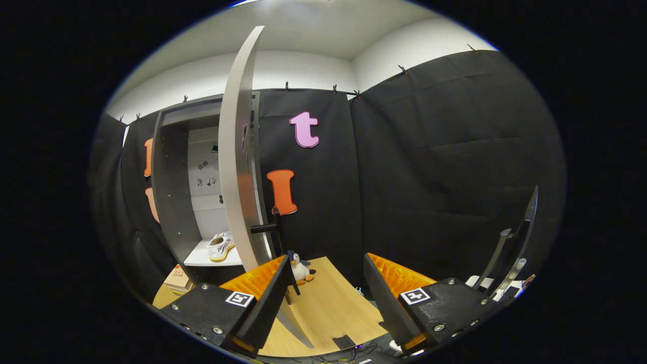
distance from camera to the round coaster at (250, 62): not visible
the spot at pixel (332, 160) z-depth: 116 centimeters
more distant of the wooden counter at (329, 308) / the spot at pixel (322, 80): the spot at pixel (322, 80)
